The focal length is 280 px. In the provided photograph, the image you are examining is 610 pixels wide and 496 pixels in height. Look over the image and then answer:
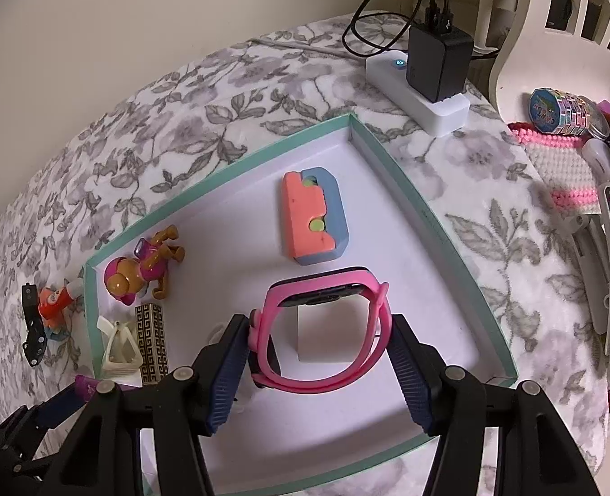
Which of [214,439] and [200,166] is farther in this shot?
[200,166]

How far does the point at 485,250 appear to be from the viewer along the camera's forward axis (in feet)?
0.567

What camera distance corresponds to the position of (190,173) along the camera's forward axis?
0.258 meters

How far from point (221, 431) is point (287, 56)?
422mm

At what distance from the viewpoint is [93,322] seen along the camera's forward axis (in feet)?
0.642

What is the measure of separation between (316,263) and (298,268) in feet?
0.044

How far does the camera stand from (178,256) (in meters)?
0.213

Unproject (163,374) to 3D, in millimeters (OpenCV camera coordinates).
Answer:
(-110, 97, 176)

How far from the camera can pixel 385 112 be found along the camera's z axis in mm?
237

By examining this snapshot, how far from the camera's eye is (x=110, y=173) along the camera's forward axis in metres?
0.298

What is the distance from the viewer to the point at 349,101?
0.251 meters

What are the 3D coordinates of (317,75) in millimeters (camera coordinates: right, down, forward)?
(12, -200, 276)

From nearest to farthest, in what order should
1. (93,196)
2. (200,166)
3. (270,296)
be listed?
(270,296) < (200,166) < (93,196)

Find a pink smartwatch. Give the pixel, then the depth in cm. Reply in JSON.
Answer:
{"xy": [324, 331], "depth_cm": 13.5}

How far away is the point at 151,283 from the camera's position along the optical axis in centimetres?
21.4

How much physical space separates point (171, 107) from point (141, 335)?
303 mm

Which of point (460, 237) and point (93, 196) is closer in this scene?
point (460, 237)

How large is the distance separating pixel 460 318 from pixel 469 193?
10.1 centimetres
